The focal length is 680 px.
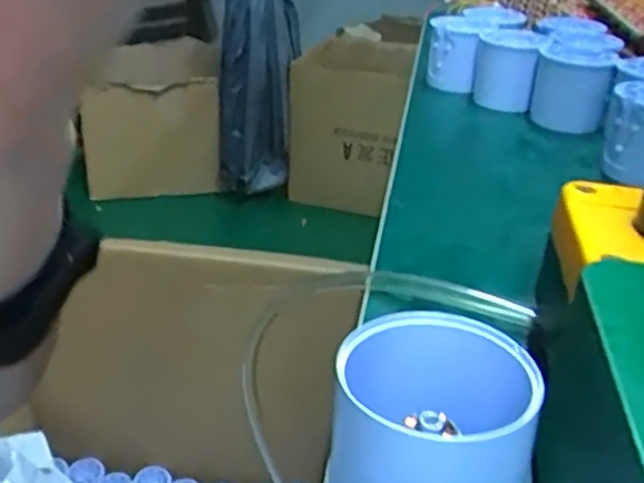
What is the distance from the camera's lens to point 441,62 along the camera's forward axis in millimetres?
574

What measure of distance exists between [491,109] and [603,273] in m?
0.38

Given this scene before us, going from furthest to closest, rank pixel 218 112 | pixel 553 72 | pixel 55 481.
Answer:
pixel 218 112
pixel 55 481
pixel 553 72

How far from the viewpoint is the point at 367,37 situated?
2155 mm

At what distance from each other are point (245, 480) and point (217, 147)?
1.20 metres

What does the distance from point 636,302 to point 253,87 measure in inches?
71.10

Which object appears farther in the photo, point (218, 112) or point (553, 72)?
point (218, 112)

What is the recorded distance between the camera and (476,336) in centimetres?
18.9

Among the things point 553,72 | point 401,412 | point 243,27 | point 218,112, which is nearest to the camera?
point 401,412

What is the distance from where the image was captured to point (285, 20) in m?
1.93

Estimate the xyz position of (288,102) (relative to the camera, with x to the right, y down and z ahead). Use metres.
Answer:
(-0.100, -0.409, 2.001)

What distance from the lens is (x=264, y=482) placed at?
104.8 centimetres

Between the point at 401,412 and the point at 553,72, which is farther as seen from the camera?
the point at 553,72

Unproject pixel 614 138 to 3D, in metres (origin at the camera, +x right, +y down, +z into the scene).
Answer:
(0.192, -0.068, 0.445)

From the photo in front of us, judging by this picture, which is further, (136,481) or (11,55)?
(136,481)

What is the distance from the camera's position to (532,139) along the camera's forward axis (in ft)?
1.65

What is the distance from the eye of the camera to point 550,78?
529 millimetres

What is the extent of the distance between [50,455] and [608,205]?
981 millimetres

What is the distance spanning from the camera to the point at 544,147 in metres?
0.47

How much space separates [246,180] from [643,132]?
5.177 feet

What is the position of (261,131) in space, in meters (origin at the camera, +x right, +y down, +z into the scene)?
(-0.178, -0.321, 1.989)

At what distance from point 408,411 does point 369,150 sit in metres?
1.74

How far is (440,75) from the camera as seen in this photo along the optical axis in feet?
1.89
